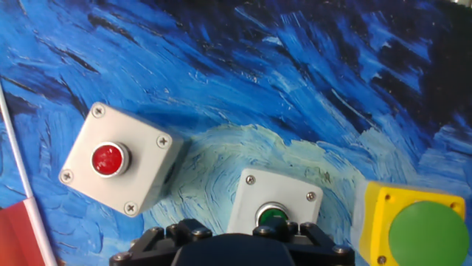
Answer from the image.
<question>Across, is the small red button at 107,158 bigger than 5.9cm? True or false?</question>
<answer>False</answer>
